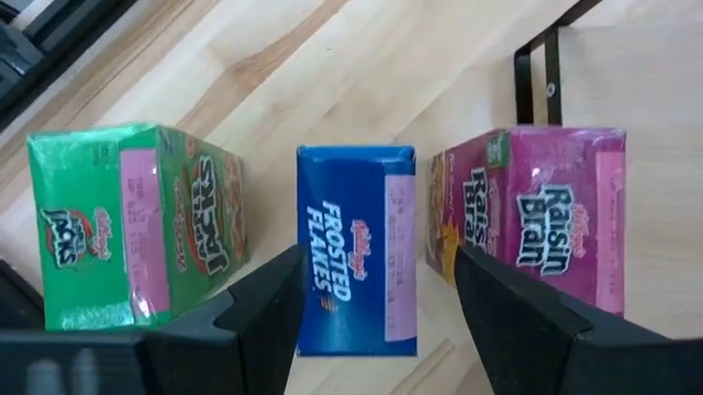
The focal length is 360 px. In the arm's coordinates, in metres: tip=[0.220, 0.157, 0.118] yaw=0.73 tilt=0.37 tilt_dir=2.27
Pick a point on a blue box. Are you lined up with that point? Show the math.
Blue box: pixel (357, 247)
Where the gripper would land: (384, 259)
Error right in the image ~ -0.009 m
Error up in the image ~ 0.004 m
Image right, in the arm's axes = (cos(yaw), sin(yaw)) = (cos(0.73), sin(0.73)) = (0.745, 0.667)
Image up, in the arm's axes = (-sin(yaw), cos(yaw)) = (-0.667, 0.745)
Move = error right * image right + error up * image up = -0.009 * (0.745, 0.667) + 0.004 * (-0.667, 0.745) = (-0.009, -0.003) m
Goal = tip + move = (0.220, 0.157) + (-0.009, -0.003) = (0.211, 0.154) m
Distance to move = sqrt((-0.009)**2 + (-0.003)**2) = 0.009 m
Lined up (within 0.02 m)? 0.009 < 0.02, so yes
